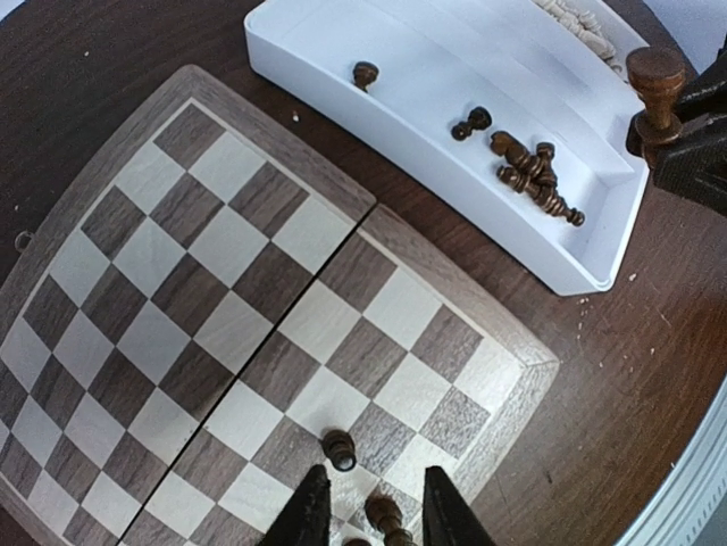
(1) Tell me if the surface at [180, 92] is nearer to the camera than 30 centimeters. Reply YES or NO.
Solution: YES.
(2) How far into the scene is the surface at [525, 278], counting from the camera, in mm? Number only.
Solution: 235
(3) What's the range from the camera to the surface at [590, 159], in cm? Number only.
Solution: 24.6
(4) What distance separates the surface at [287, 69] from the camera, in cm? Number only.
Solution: 19.4
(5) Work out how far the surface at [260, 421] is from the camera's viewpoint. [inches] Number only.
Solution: 6.7
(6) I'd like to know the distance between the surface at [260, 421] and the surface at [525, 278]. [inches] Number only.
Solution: 7.1
